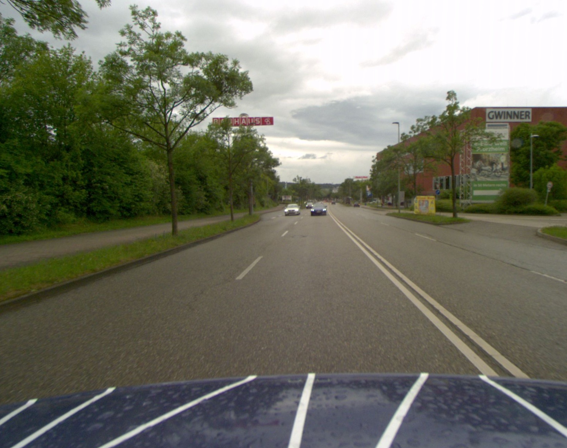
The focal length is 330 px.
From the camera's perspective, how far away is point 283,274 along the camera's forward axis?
26.1 feet

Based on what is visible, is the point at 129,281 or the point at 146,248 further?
the point at 146,248

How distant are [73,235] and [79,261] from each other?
882 centimetres

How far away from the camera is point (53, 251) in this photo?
12.2 metres

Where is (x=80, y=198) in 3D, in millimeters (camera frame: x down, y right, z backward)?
(-1433, -11243, -19569)

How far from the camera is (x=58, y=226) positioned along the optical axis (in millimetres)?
18534

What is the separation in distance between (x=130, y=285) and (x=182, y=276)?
113 cm

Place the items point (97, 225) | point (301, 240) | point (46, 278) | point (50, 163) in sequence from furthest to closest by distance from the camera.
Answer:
point (97, 225) > point (50, 163) > point (301, 240) > point (46, 278)

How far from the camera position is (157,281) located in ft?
26.2

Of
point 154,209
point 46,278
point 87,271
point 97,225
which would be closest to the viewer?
point 46,278

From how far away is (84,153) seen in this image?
22.2 meters

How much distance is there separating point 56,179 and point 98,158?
174 inches

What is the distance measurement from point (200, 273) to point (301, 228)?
12597 mm

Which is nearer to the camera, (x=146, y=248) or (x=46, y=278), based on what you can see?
(x=46, y=278)

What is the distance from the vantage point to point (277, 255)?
35.2 ft

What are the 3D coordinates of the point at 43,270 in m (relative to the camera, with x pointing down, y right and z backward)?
(1.02, -5.40, -8.11)

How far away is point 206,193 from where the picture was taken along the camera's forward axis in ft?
120

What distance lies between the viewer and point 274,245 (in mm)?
13175

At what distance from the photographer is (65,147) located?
18504 millimetres

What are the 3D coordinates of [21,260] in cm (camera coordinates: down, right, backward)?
(104, -769, -1064)

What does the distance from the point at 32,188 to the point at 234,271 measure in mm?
13282

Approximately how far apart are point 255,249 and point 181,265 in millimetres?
3255

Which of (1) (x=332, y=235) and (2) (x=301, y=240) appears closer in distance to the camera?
(2) (x=301, y=240)
